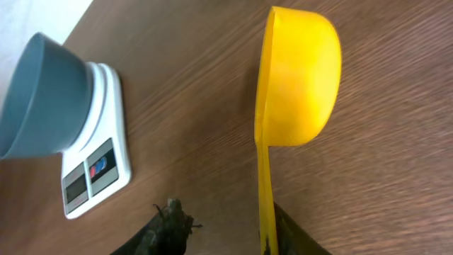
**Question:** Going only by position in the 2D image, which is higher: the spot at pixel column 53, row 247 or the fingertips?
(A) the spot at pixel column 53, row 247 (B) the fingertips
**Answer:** (B) the fingertips

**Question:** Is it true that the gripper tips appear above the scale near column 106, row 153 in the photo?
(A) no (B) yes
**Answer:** (A) no

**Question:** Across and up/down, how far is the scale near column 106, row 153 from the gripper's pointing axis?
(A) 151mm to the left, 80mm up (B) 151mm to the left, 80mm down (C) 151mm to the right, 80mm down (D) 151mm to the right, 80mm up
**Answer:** (B) 151mm to the left, 80mm down

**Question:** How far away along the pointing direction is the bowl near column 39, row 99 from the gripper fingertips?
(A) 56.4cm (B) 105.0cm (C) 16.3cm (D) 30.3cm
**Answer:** (C) 16.3cm

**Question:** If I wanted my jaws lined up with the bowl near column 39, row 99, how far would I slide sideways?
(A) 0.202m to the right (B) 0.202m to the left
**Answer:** (B) 0.202m to the left

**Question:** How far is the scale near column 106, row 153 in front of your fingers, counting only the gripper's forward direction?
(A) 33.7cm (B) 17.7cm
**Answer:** (B) 17.7cm

